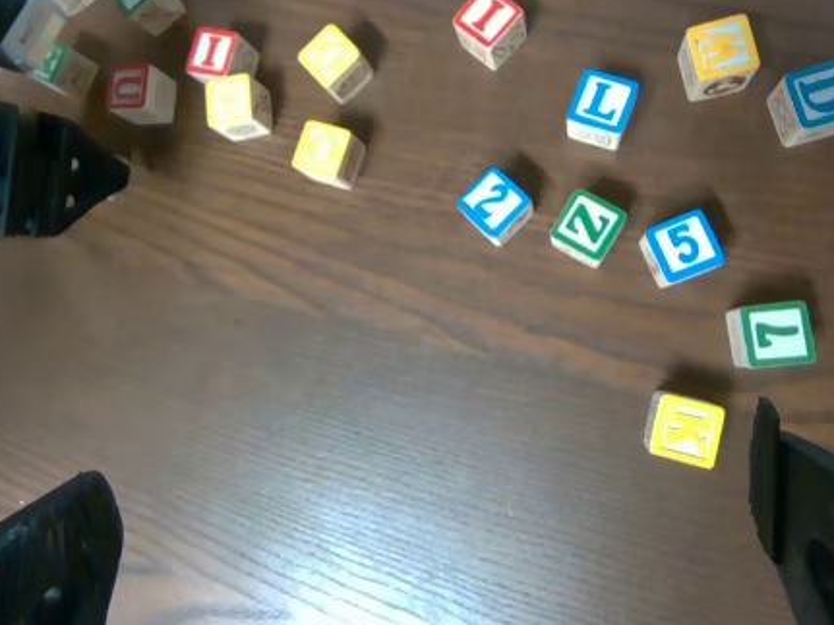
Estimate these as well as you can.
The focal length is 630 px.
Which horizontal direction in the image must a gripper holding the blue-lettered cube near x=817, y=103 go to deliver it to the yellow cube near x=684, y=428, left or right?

Left.

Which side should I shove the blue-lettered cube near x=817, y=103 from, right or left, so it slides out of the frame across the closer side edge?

Left.

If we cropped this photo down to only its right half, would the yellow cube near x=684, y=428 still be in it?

Yes.

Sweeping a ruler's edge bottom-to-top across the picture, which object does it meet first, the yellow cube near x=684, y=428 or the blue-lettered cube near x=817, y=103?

The yellow cube.

